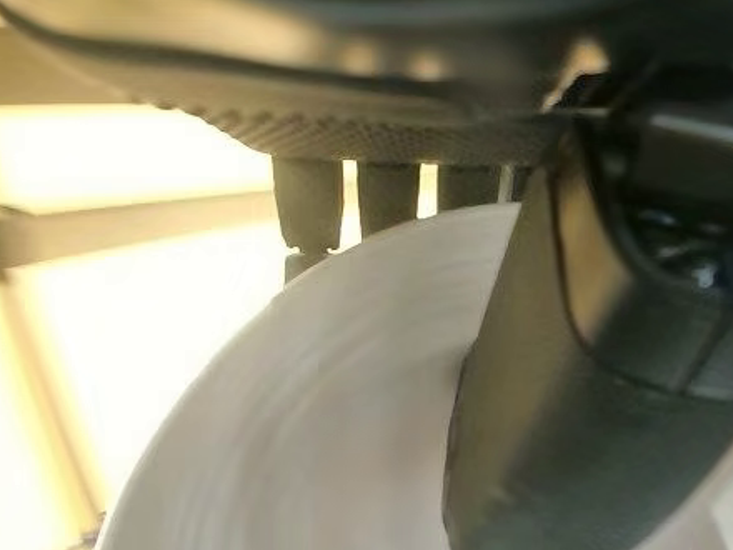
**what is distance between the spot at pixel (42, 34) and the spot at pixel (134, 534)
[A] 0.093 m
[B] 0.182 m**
[A] 0.093 m

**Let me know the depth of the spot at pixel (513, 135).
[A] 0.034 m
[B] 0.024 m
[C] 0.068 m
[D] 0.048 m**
[C] 0.068 m

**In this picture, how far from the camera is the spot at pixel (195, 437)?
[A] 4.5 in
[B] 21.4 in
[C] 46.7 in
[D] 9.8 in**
[A] 4.5 in

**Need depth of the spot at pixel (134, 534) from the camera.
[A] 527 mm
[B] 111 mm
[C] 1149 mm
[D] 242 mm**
[B] 111 mm

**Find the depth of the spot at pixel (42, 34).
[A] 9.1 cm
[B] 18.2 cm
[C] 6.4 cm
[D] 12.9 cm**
[C] 6.4 cm

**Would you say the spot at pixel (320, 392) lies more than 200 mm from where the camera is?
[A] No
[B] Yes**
[A] No

